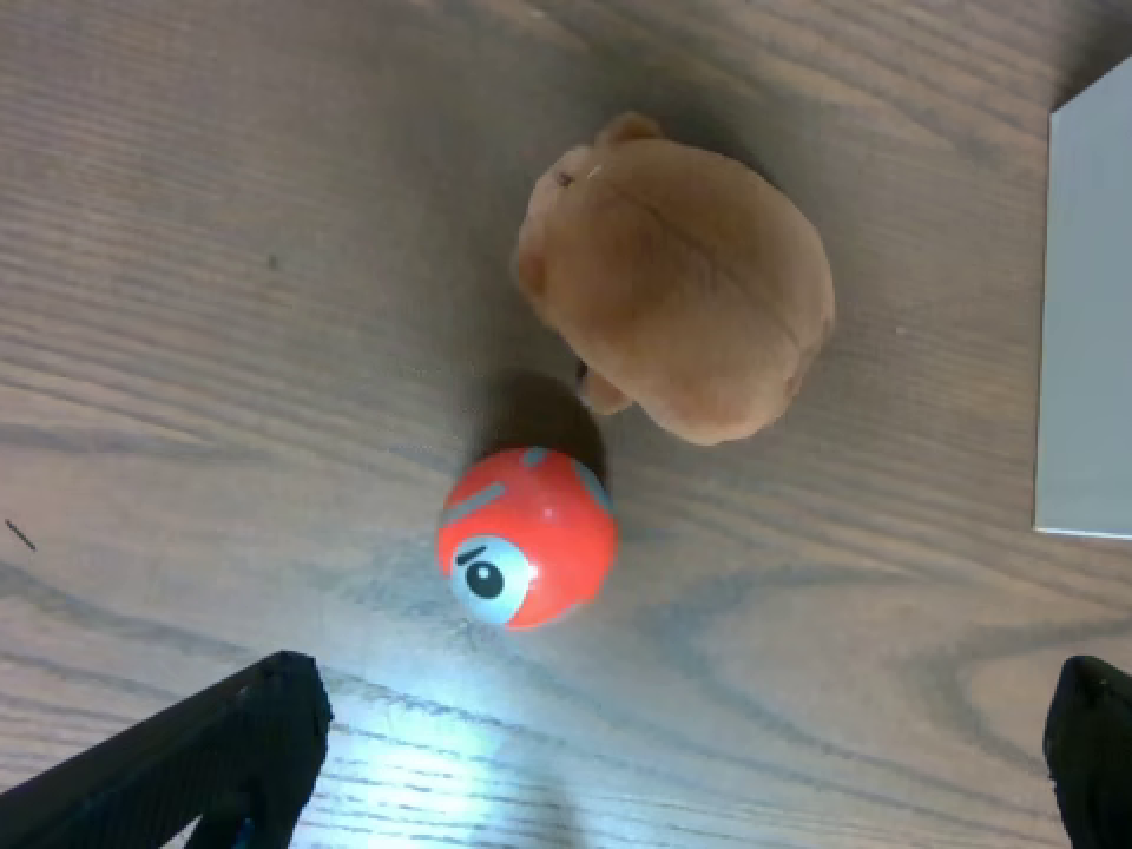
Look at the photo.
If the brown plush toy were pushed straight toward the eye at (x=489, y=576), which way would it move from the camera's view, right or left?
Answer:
Left
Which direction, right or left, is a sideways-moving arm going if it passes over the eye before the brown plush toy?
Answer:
Right
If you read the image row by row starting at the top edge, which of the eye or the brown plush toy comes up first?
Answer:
The brown plush toy
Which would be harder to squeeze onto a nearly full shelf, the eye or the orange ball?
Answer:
The orange ball
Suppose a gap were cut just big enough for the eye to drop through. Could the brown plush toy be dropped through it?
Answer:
No
